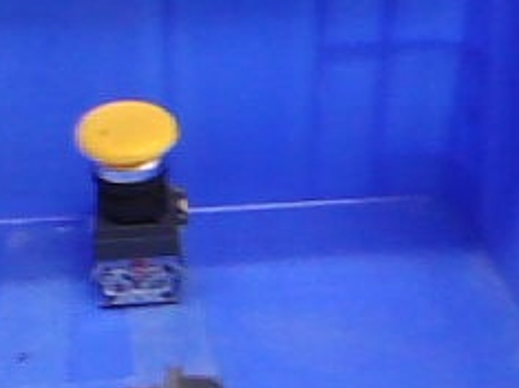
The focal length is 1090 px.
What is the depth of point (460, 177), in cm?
48.5
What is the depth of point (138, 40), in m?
0.455
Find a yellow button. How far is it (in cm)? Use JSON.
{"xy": [131, 133], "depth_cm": 41.0}
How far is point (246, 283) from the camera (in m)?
0.453
